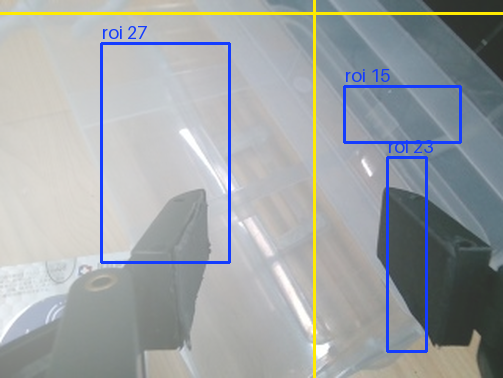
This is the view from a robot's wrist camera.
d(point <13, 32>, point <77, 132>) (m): 0.142
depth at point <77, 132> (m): 0.322
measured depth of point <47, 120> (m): 0.321
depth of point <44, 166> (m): 0.300
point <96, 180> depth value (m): 0.304
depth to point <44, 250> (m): 0.268
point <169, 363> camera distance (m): 0.249
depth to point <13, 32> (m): 0.359
